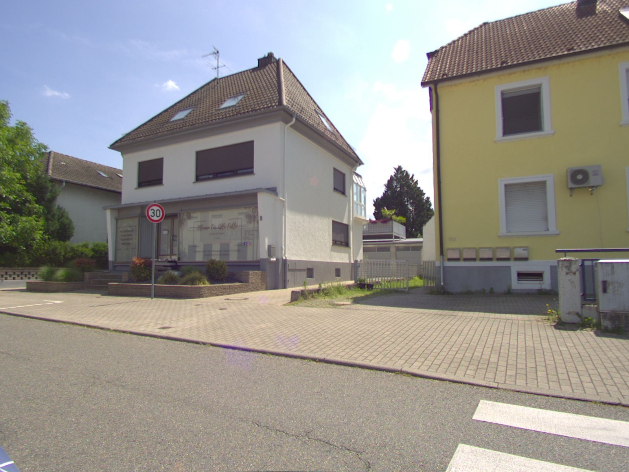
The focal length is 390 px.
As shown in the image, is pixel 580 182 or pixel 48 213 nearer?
pixel 580 182

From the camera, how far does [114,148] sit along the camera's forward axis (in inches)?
810

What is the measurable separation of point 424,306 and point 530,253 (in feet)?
16.1

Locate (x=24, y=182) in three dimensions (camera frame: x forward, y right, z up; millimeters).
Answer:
(22446, -17506, 3156)

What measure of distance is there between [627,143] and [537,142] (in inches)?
84.9

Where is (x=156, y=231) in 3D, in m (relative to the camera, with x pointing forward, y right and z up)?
(19.40, -8.05, 0.24)

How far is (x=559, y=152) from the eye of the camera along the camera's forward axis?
1256 centimetres

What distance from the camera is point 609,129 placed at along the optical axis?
1213 centimetres

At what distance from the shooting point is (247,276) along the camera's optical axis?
47.3 feet

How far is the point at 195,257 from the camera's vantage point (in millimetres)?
17433

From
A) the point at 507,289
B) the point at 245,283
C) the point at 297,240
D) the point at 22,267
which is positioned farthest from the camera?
the point at 22,267

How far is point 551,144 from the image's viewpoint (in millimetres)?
12662

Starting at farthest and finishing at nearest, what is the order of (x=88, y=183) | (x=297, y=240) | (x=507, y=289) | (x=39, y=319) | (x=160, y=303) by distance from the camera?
1. (x=88, y=183)
2. (x=297, y=240)
3. (x=507, y=289)
4. (x=160, y=303)
5. (x=39, y=319)

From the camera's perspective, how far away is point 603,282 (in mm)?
7092

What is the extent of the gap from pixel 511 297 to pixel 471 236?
240cm

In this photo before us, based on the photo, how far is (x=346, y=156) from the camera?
75.1ft

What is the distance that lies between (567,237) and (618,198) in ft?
5.37

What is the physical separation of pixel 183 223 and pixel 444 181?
11.4 metres

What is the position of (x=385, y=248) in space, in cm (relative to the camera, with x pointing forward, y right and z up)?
(3802, 666, -115)

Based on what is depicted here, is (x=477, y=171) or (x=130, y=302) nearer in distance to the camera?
(x=130, y=302)

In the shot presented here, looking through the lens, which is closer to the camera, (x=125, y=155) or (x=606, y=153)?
(x=606, y=153)

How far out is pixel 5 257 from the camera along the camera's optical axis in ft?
61.1

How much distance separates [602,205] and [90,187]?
26.7 m
